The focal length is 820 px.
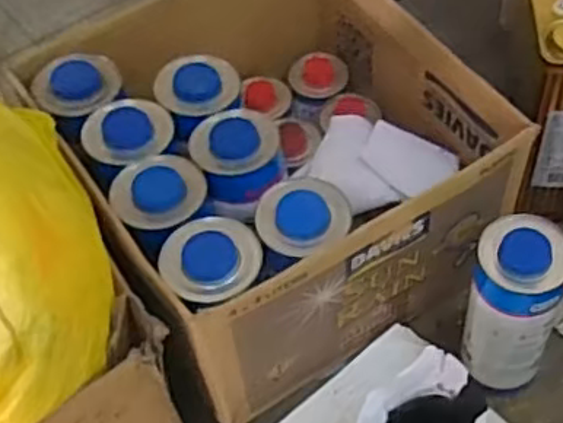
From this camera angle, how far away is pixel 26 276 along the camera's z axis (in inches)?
22.06

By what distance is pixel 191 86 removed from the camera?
82.5 cm

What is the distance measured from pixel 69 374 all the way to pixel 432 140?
477 millimetres

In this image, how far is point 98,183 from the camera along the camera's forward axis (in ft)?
2.468

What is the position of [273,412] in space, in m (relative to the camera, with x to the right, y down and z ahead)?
(-0.007, 0.200, 0.811)

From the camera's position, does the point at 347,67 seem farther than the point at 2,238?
Yes

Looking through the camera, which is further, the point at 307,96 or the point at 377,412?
the point at 307,96

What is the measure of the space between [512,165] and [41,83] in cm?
46.0

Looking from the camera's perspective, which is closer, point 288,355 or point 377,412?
point 377,412

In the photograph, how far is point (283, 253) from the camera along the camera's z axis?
691 mm

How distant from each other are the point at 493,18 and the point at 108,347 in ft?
2.419

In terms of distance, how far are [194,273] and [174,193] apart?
8.5 centimetres

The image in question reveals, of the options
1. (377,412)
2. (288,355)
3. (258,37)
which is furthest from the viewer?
(258,37)

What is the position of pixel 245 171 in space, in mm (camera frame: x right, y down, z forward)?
(-30, -35, 758)

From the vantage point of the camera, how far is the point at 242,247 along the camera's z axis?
69.4 cm

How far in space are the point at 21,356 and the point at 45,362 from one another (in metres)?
0.022

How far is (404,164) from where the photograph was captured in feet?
2.795

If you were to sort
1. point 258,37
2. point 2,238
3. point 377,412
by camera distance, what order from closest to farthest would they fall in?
point 2,238, point 377,412, point 258,37

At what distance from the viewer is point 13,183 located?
61.3cm

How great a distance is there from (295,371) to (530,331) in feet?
0.754

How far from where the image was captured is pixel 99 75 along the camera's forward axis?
835 mm

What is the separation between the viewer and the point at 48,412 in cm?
59.4

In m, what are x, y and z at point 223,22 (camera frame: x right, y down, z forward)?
(-0.059, -0.203, 0.925)
